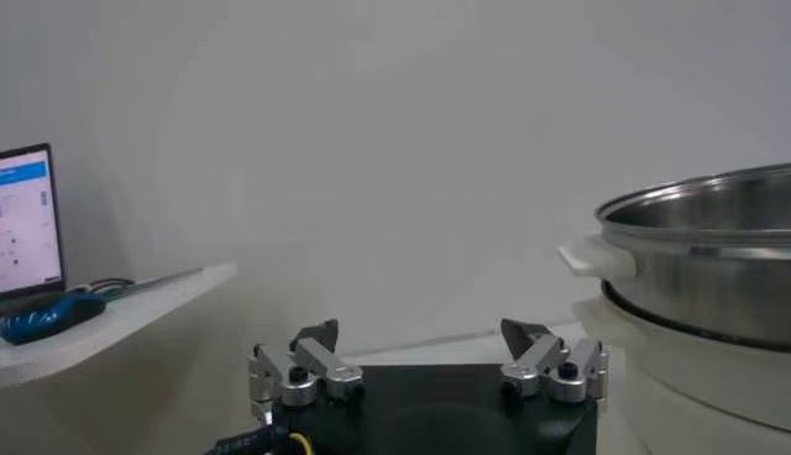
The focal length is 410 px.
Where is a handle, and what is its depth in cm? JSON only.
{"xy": [595, 257], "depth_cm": 33.4}
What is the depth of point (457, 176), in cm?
65.6
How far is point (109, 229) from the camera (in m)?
0.74
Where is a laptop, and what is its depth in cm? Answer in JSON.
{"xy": [31, 255], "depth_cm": 65.3}
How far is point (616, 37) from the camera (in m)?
0.60
